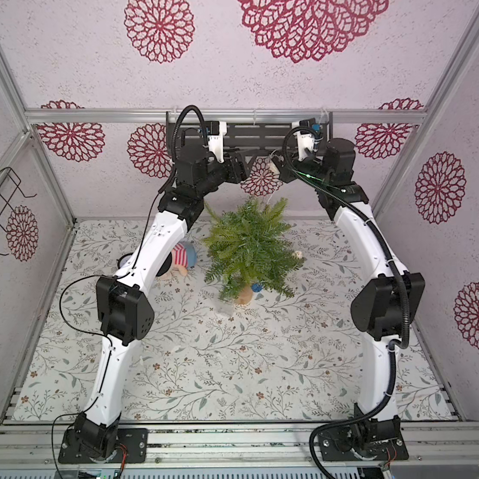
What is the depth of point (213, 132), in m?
0.710
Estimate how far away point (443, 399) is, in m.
0.831
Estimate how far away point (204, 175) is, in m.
0.685
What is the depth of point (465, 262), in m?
0.842
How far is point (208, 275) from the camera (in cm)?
82.8
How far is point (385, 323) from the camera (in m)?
0.587
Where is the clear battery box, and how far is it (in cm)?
(220, 307), 96.2 cm
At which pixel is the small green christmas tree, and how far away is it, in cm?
(249, 247), 76.4 cm
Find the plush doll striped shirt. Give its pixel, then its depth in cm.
(184, 254), 104.7 cm
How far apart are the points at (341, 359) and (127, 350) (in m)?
0.611
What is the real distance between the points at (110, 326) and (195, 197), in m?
0.314
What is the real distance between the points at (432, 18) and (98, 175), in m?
1.038
